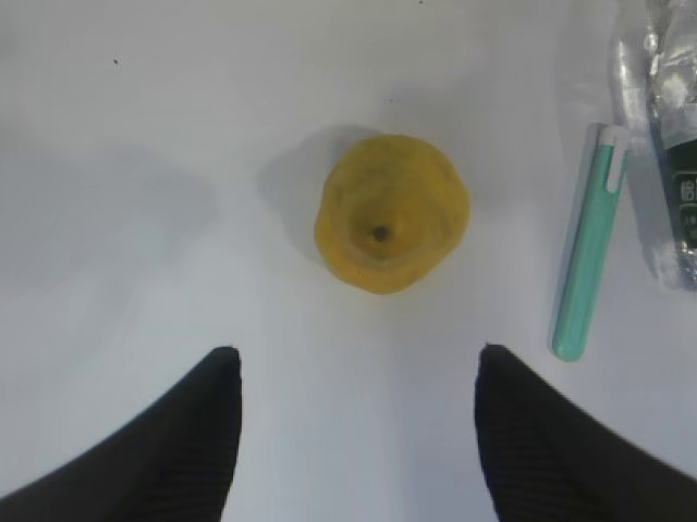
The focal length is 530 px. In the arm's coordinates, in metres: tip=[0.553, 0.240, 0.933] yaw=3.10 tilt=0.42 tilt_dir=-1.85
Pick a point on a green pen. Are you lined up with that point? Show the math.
Green pen: pixel (601, 198)
Where the gripper would land: (323, 320)
Offset right in the picture ≈ 0.147 m
Offset up in the picture ≈ 0.065 m
Picture right, in the arm's axes = (cos(yaw), sin(yaw)) = (cos(3.10), sin(3.10)) = (-0.999, 0.042)
Picture up, in the arm's axes = (-sin(yaw), cos(yaw)) = (-0.042, -0.999)
Move = offset right · picture right + offset up · picture up = 0.147 · (-0.999, 0.042) + 0.065 · (-0.042, -0.999) = (-0.150, -0.059) m
New position = tip + move = (0.553, 0.240) + (-0.150, -0.059) = (0.403, 0.181) m
Distance to move = √((-0.150)² + (-0.059)²) = 0.161 m
Lined up (within 0.02 m)? 0.161 ≥ 0.02, so no
